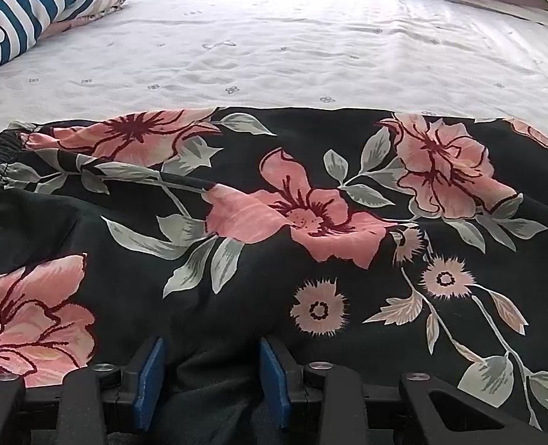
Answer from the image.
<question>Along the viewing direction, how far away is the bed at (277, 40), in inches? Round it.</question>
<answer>The camera is 21 inches from the bed at (277, 40).</answer>
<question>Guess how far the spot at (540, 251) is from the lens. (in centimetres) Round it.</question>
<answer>I'd estimate 20 centimetres.</answer>
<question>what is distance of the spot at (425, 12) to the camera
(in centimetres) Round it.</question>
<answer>I'd say 79 centimetres.</answer>
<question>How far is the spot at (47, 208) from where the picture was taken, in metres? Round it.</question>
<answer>Its depth is about 0.19 metres.</answer>
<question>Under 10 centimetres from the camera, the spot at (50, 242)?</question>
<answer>No.</answer>
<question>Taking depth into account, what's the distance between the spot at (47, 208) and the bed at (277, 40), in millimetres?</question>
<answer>approx 423 millimetres</answer>
